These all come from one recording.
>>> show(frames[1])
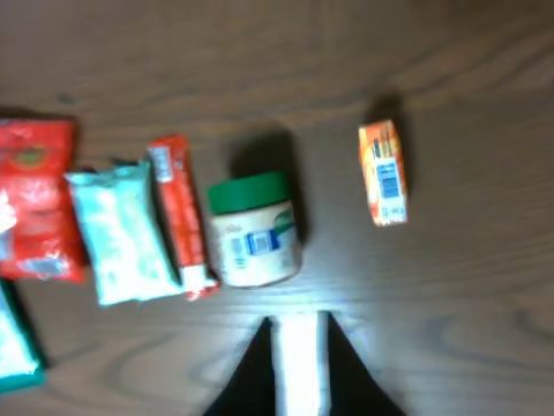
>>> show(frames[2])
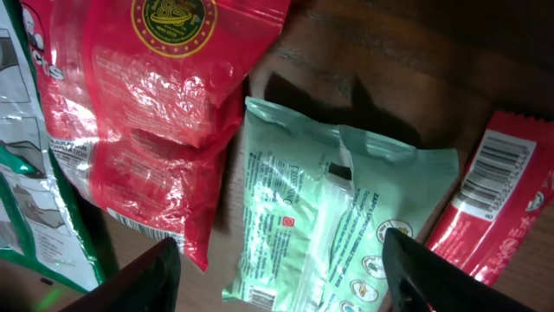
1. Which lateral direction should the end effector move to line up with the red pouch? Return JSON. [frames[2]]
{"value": "right"}
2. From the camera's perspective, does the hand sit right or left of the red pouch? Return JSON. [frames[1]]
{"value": "right"}
